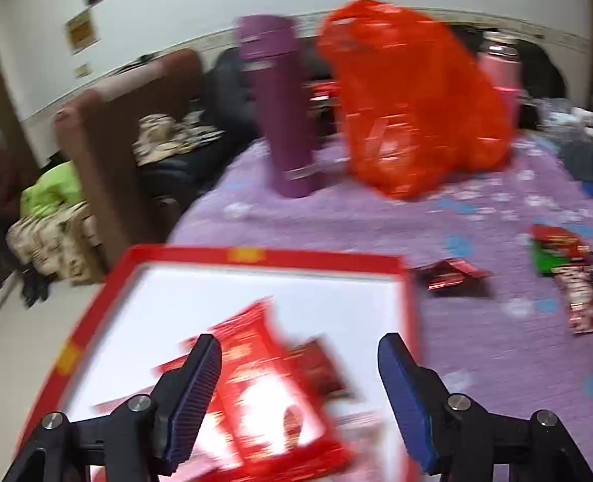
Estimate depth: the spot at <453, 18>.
Approximately 1.241 meters.
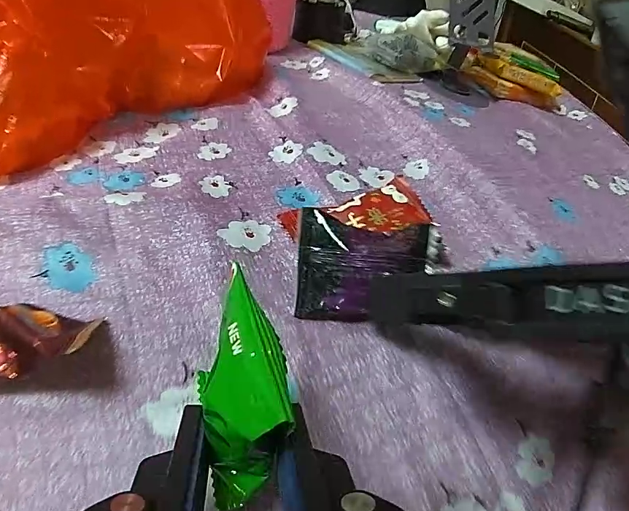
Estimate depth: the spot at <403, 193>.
Approximately 0.226 meters.
